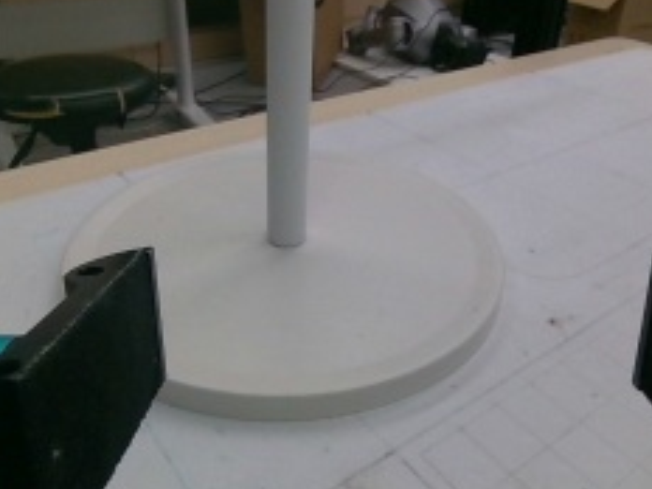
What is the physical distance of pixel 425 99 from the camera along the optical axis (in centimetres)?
53.1

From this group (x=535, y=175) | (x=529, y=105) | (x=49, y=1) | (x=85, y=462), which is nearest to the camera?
(x=85, y=462)

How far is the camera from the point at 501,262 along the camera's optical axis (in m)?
0.288

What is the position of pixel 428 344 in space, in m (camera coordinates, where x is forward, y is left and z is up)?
(0.239, -0.041, -0.039)

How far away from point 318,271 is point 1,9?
1.792 m

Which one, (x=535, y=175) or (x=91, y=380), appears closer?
(x=91, y=380)

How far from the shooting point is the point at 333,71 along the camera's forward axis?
2556 millimetres

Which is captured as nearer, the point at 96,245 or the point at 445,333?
the point at 445,333

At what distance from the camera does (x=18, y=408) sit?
6.4 centimetres

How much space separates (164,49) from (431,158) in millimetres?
1864

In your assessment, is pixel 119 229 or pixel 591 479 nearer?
pixel 591 479

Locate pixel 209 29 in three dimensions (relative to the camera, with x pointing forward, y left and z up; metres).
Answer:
(2.505, 0.474, 0.880)

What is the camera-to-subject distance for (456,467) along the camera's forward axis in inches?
7.97

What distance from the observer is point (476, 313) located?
256 mm

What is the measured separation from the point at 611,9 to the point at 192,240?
109.29 inches

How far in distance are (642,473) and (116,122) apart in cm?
109.4

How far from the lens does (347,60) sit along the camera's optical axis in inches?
102.35

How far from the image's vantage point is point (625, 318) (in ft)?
0.892

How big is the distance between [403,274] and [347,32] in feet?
8.482

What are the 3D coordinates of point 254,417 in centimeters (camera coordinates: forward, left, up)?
(21.6, 2.5, -6.2)

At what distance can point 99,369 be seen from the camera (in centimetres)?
8.0

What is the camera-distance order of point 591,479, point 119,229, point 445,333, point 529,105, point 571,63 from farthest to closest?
point 571,63
point 529,105
point 119,229
point 445,333
point 591,479

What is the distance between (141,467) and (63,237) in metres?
0.162
